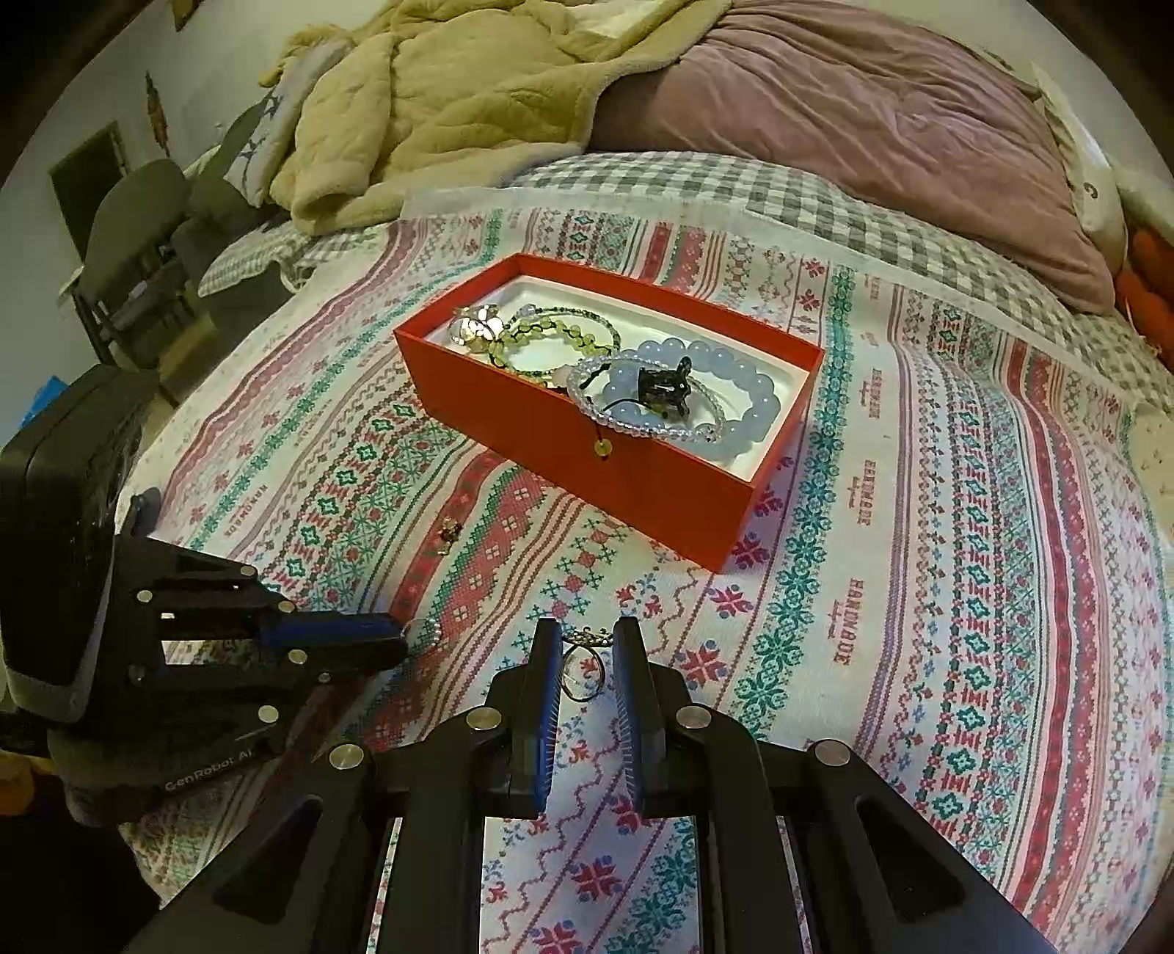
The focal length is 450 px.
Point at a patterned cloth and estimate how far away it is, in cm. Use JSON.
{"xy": [299, 253], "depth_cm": 52.9}
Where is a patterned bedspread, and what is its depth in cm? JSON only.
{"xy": [939, 588], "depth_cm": 14.9}
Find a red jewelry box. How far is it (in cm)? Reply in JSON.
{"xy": [687, 501], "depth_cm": 15.1}
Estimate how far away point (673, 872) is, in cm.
11.1
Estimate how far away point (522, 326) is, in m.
0.208
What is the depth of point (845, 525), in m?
0.176
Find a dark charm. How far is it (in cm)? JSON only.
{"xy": [658, 389], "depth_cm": 16.8}
